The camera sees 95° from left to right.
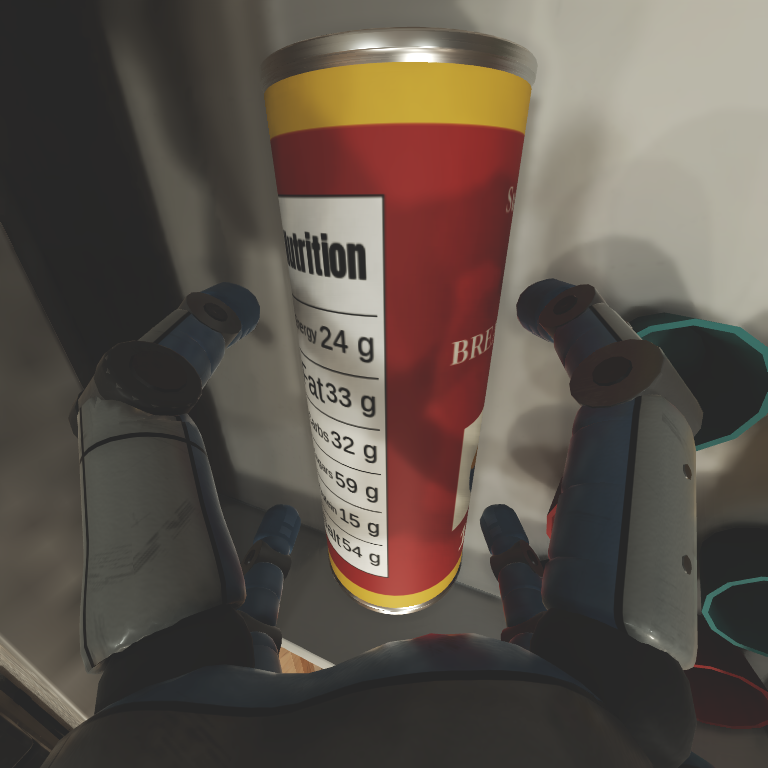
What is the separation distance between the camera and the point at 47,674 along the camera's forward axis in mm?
97

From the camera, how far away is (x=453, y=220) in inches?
3.31

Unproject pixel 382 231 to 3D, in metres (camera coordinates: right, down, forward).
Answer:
(0.000, -0.036, 0.083)

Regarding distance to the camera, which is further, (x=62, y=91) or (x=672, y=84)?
(x=62, y=91)

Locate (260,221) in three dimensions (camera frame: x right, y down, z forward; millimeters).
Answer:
(-62, -81, 175)

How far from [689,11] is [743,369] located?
0.335ft

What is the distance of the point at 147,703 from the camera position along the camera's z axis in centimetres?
3.1

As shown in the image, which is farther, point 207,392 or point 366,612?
point 207,392

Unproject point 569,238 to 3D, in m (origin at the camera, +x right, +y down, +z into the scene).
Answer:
(0.068, -0.054, 0.129)

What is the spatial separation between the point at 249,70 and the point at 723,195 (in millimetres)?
180

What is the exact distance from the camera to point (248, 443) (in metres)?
0.27

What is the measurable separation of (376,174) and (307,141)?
1.8 centimetres

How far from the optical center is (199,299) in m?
0.08

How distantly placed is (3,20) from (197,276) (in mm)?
151

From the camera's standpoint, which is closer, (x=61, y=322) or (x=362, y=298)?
(x=362, y=298)

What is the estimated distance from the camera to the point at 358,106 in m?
0.07

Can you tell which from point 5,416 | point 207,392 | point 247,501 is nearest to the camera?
point 5,416

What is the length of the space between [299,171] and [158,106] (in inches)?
5.75

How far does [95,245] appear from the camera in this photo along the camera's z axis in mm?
231

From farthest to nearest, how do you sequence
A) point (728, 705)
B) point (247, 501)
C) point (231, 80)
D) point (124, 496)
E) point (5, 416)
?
point (247, 501)
point (728, 705)
point (231, 80)
point (5, 416)
point (124, 496)

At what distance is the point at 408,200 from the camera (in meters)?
0.08

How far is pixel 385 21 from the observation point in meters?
0.12
